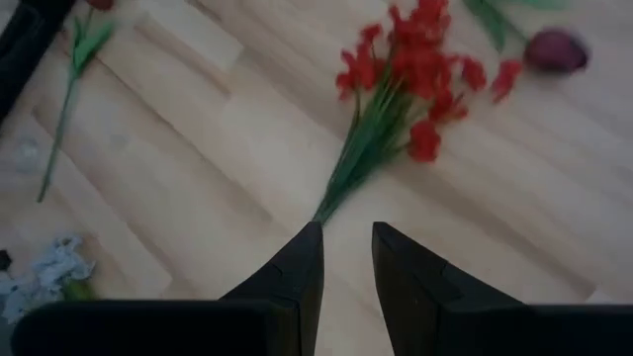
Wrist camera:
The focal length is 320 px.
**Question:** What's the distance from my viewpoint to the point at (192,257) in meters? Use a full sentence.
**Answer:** From the lens, the point at (192,257) is about 0.376 metres away.

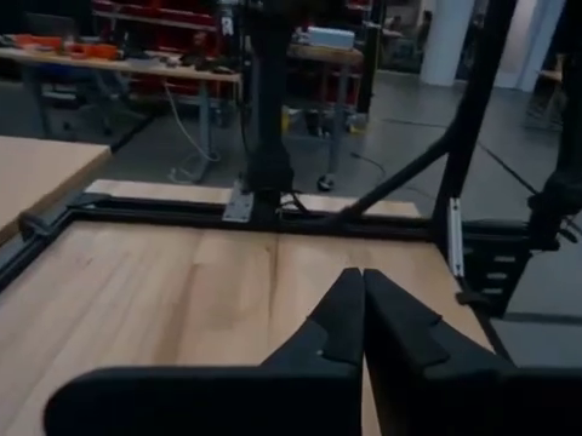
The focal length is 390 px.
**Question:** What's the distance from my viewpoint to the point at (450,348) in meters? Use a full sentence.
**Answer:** From the lens, the point at (450,348) is about 0.061 metres away.

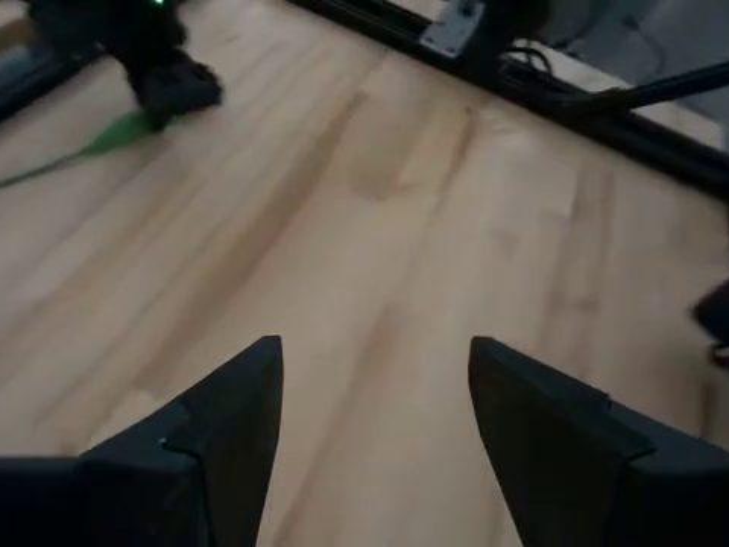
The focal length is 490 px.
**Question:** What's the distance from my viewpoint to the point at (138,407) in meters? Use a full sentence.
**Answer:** From the lens, the point at (138,407) is about 0.325 metres away.

